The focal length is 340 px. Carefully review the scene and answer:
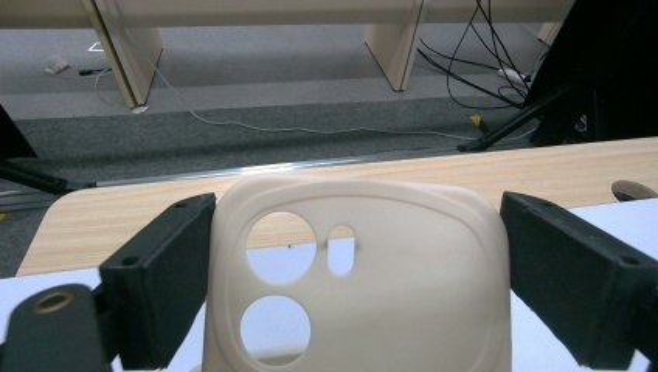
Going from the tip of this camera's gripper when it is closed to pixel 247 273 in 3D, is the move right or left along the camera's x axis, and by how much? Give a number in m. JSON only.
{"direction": "left", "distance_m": 0.031}

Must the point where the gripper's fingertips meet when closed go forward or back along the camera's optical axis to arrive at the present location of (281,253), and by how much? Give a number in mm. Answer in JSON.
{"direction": "forward", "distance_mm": 134}

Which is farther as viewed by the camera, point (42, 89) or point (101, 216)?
point (42, 89)

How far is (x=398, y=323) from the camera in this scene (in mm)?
87

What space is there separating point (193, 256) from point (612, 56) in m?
1.386

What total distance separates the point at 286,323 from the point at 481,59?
203.6 cm

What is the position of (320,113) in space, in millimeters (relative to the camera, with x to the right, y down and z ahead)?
(-36, -319, 1484)

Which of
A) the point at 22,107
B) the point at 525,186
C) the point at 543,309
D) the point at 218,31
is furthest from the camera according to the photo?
the point at 218,31

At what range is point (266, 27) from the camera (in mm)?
2064

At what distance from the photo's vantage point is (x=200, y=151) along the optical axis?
1.283 metres

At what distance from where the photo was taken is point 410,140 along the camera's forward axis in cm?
139.5

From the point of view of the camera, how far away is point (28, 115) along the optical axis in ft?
4.448

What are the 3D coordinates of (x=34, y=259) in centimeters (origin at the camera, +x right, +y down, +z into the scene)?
(-22.5, 5.6, 25.6)

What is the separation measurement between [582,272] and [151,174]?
131.8 centimetres

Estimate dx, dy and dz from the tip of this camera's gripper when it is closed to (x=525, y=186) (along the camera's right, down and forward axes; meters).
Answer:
(0.190, -0.007, 0.227)

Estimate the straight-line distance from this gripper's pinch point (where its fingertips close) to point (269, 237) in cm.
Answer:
16.9

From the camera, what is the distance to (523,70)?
5.906 ft

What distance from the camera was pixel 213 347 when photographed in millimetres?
86

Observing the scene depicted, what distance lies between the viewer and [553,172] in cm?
35.8

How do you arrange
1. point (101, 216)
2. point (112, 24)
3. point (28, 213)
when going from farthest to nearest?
point (112, 24) > point (28, 213) > point (101, 216)

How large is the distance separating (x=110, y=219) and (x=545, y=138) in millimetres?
1487

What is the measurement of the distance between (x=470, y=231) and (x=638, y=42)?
4.451ft

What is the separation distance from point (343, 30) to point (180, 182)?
2042mm

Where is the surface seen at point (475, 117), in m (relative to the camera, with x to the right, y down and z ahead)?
(0.665, -0.314, 1.518)

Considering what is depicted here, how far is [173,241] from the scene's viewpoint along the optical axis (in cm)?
7.1

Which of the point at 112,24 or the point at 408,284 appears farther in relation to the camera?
the point at 112,24
